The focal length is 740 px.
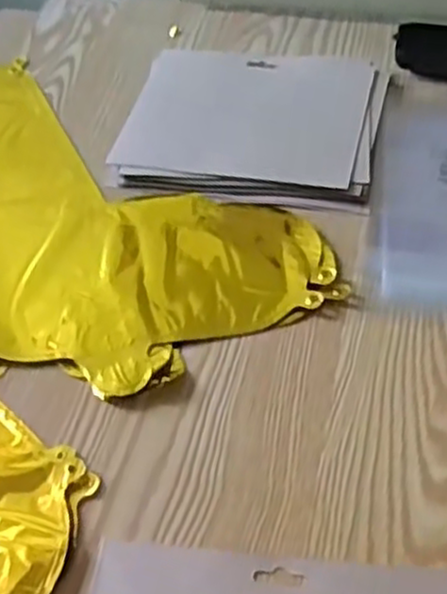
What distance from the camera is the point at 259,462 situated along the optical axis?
0.430 meters

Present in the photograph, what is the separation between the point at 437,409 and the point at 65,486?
8.87 inches

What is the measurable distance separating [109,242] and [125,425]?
0.166 meters

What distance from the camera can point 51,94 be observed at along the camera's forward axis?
707 millimetres

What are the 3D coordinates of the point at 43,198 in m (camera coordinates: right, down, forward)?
(-0.147, -0.080, 0.608)

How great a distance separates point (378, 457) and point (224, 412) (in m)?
0.095

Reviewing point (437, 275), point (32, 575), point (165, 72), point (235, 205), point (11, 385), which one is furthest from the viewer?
point (165, 72)

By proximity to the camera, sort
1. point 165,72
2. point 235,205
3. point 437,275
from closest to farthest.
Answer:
point 437,275 → point 235,205 → point 165,72

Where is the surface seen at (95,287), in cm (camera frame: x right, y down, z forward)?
(-9.2, -0.6, 52.8)

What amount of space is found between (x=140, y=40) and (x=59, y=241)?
0.281 metres

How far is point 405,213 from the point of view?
0.572 metres

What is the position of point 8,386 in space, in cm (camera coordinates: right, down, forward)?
(-14.1, 5.9, 47.7)

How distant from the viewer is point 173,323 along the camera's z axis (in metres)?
0.500

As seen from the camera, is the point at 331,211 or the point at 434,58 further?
the point at 434,58

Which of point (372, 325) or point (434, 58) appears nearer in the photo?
point (372, 325)

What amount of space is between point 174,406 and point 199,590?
0.121 m

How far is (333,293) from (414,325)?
0.057m

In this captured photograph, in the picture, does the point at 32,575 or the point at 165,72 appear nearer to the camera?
the point at 32,575

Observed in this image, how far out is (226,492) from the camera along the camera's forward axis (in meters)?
0.418

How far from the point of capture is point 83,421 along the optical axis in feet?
1.490

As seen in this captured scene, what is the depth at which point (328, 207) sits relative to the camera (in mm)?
577

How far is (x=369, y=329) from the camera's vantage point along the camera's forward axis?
1.630ft

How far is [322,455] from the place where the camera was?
0.432m
